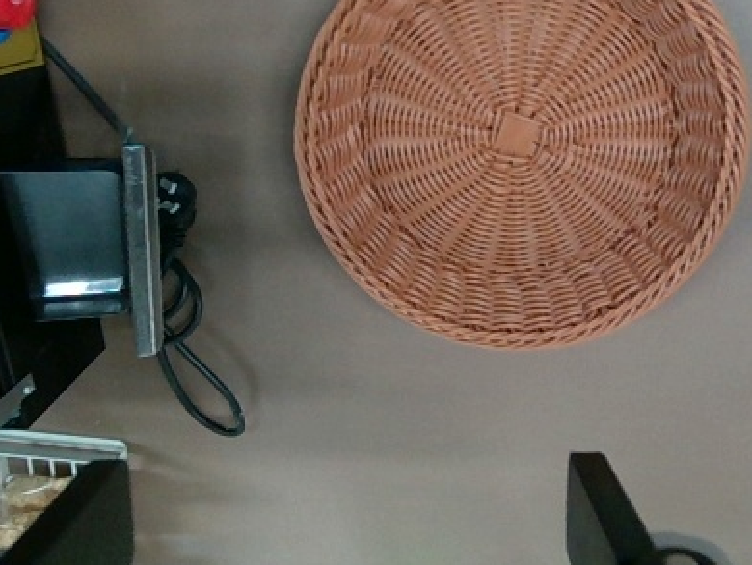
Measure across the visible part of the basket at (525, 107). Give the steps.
Real span ≈ 29.0 cm
Opposite edges: (295, 128), (749, 128)
Span in the image = 749 - 295 = 454 px
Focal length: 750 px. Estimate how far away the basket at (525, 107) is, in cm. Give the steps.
Depth = focal length × real span / span in the image = 750 × 29.0 / 454 = 47.9 cm
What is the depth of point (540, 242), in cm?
55.0
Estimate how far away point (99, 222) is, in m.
0.523
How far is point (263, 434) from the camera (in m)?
0.641
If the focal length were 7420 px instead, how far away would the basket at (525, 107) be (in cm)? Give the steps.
Depth = focal length × real span / span in the image = 7420 × 29.0 / 454 = 474.0 cm
